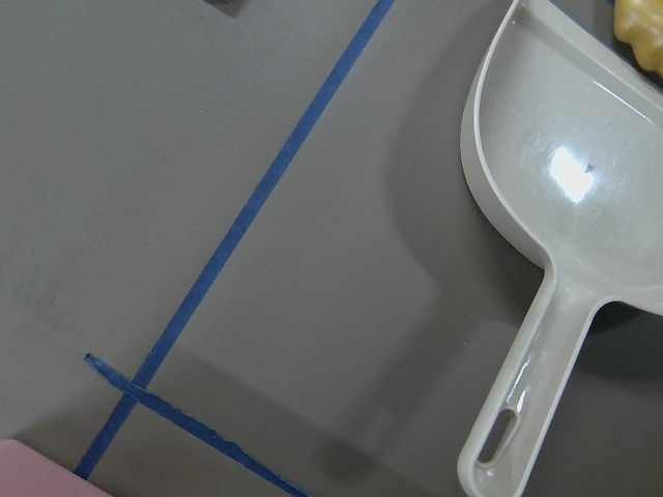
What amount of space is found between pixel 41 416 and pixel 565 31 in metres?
0.42

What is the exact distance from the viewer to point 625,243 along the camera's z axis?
12.86 inches

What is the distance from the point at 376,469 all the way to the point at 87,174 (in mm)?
265

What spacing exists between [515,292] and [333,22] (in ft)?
0.72

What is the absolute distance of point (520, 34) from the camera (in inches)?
12.94

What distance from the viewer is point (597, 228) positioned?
326 mm

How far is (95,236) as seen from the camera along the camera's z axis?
306mm

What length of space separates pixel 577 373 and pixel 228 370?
0.755 ft

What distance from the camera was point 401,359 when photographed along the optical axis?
0.31m

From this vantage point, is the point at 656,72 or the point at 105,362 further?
the point at 656,72

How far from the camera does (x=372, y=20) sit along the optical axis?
32.5 centimetres

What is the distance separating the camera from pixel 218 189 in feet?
1.03

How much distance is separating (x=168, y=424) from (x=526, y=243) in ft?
0.80

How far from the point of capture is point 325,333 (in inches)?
12.29

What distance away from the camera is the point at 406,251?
0.32 meters

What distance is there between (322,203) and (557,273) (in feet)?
0.48

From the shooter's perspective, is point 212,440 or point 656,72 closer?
point 212,440

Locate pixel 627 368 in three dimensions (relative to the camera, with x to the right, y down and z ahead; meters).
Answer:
(0.199, 0.079, 0.323)

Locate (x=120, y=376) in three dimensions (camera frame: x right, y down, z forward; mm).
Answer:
(-132, 78, 302)

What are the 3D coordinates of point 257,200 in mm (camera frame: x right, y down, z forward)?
(-49, -33, 314)
